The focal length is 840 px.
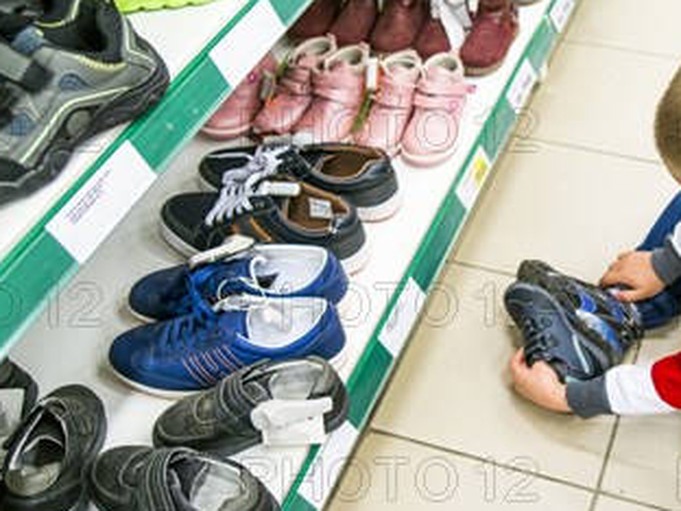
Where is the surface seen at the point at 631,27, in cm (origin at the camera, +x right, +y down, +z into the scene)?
(79, -62, 218)

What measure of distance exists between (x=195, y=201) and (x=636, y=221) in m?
0.92

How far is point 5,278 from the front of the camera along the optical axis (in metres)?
0.76

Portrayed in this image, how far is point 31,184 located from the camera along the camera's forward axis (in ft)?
2.64

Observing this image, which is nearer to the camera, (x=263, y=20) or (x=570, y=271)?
(x=263, y=20)

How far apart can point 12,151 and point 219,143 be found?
0.81 metres

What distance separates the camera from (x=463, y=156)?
152 cm

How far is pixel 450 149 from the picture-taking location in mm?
1505

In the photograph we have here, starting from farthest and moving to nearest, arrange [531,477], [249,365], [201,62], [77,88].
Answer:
1. [531,477]
2. [249,365]
3. [201,62]
4. [77,88]

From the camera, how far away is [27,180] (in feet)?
2.62

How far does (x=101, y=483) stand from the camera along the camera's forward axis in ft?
3.71

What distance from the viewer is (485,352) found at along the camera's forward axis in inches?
62.2

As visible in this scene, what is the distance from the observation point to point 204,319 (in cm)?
124

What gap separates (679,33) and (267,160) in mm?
1358

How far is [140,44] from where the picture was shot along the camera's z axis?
88cm

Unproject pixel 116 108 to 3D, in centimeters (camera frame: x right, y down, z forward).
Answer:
(-22, -14, 85)

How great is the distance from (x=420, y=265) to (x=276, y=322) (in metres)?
0.31

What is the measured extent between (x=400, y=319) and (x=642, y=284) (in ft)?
1.52

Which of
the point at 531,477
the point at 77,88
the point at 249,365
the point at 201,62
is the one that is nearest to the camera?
the point at 77,88

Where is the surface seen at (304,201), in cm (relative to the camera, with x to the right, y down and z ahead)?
(-5, -9, 134)

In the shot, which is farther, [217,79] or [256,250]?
[256,250]

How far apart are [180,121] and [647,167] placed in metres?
1.25

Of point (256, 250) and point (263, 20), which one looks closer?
point (263, 20)
